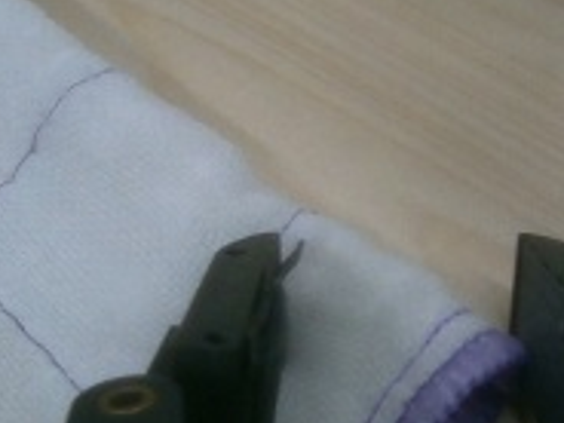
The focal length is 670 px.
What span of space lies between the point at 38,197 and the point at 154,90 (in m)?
0.04

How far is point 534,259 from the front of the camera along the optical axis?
85mm

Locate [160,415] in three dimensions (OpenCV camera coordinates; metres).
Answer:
(-0.011, 0.019, 0.062)

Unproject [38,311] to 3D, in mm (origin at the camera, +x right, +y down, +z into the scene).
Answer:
(-34, 14, 97)

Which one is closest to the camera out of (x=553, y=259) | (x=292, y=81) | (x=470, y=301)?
(x=553, y=259)

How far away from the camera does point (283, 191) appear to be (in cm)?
12.8

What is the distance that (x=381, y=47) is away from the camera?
0.14 metres

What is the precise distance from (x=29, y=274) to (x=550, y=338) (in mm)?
74

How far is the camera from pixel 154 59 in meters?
0.15

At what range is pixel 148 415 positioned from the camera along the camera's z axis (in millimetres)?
62

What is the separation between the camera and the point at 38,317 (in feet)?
0.32

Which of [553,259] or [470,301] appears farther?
[470,301]

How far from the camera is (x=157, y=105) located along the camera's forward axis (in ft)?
0.43

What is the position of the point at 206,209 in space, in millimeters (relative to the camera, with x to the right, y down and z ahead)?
(-11, 0, 98)

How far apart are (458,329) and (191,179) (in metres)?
0.04

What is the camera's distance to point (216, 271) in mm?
84

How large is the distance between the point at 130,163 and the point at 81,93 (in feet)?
0.07

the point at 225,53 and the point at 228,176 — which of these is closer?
the point at 228,176

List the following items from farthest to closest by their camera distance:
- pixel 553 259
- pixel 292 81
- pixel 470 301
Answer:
pixel 292 81 → pixel 470 301 → pixel 553 259

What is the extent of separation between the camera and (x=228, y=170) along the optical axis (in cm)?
10.2

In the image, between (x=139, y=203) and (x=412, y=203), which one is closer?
(x=139, y=203)

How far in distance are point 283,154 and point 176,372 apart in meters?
0.07

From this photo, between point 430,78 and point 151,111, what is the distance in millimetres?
55
